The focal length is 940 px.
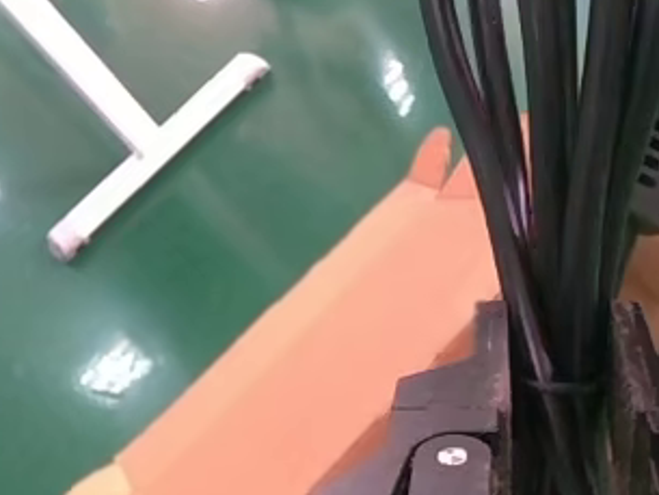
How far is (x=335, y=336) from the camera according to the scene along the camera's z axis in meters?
0.442

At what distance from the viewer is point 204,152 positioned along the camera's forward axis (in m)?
1.727

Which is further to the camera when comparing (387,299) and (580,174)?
(387,299)

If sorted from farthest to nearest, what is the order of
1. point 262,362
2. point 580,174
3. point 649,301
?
point 262,362
point 649,301
point 580,174

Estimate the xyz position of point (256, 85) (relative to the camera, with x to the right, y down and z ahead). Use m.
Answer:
(-0.122, -0.287, 1.767)

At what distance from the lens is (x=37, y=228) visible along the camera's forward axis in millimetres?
1783

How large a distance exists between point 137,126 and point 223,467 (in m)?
1.295

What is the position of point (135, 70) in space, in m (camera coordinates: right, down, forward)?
(-0.360, -0.335, 1.935)

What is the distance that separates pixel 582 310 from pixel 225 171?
5.097 feet

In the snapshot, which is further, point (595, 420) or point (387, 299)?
point (387, 299)

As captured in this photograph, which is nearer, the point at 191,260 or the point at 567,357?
the point at 567,357

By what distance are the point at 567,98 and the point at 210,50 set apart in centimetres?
178.6

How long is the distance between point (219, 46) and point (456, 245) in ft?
4.941

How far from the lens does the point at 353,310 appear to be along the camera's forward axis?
46.5 cm

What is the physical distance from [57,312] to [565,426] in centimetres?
158.2

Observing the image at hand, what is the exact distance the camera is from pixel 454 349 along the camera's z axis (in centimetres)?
36.6

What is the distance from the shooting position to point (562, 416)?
0.485 feet

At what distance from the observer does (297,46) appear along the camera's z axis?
70.28 inches

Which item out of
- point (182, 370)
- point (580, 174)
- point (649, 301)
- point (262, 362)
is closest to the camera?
point (580, 174)

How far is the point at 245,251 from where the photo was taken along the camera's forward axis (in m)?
1.566

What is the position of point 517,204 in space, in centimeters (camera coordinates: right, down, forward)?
(3.0, -0.7, 14.9)

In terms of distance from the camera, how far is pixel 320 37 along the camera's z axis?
5.824 feet

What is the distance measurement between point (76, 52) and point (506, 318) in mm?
1483
